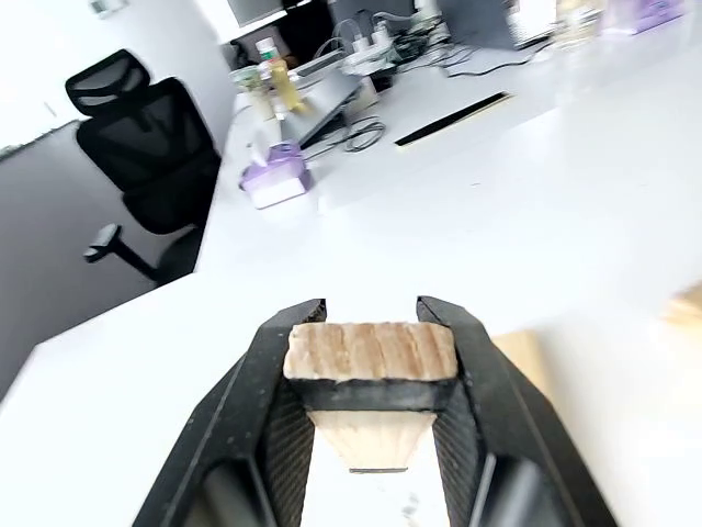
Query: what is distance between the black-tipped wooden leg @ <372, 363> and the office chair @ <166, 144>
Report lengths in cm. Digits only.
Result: 169.1
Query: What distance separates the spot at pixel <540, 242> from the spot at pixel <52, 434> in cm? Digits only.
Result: 53.8
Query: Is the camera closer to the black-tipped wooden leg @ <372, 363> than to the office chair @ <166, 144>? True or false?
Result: true
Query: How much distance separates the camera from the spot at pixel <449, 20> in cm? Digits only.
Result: 90.0
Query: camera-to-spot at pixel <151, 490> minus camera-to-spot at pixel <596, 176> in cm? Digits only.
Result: -30.4
